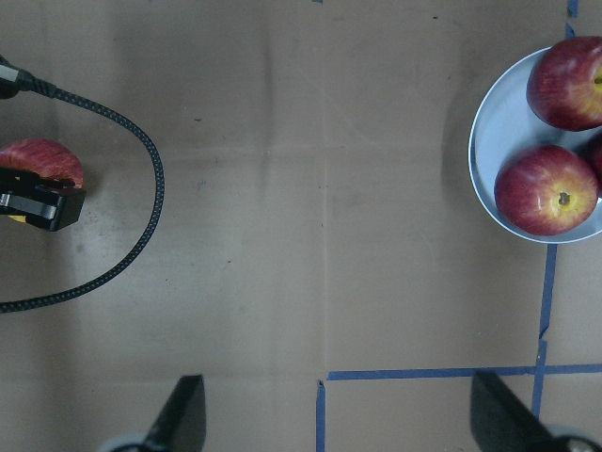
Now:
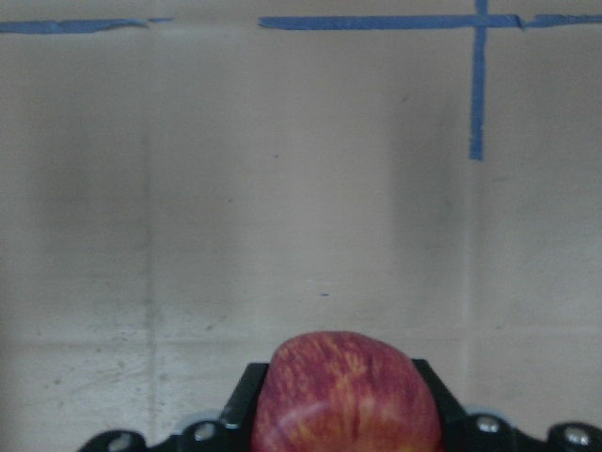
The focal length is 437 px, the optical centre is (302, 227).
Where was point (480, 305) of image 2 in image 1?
[379, 128]
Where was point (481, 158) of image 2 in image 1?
out of view
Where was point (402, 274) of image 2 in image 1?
[311, 100]
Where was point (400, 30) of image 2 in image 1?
out of view
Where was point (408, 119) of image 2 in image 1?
out of view
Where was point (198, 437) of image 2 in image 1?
on the gripper
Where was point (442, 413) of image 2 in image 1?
on the gripper
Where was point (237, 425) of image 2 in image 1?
on the gripper
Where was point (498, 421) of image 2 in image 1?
on the gripper
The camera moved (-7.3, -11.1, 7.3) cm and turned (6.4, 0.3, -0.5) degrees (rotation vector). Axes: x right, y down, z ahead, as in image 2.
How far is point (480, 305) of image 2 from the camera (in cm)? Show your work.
Match in image 1: (379, 128)
Lens distortion: small
Corrected for the turn = (379, 128) rotated by (-6.4, -0.3, 0.5) degrees = (376, 179)
Disparity in y = 179 - 305 = -126 px
Pixels from centre = 179 - 227 = -48 px
Depth = (focal length × move down - pixels from centre × move ahead) / disparity = (437 × (-11.1) - (-48) × 7.3) / (-126) = (-4850.7 - (-350.4)) / (-126) = -4500.3 / (-126) = 35.7 cm
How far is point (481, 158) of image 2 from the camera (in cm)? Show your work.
Match in image 1: out of view, so can't triangulate
Depth ≈ 34.6 cm
